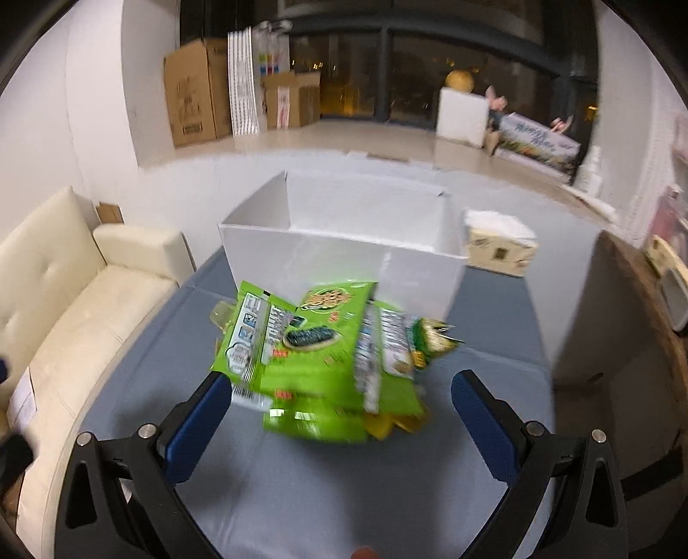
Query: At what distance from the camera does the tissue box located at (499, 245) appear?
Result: 376 mm
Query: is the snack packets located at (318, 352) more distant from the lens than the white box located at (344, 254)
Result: no
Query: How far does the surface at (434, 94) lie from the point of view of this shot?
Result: 734 mm
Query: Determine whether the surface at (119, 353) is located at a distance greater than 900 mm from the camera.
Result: no
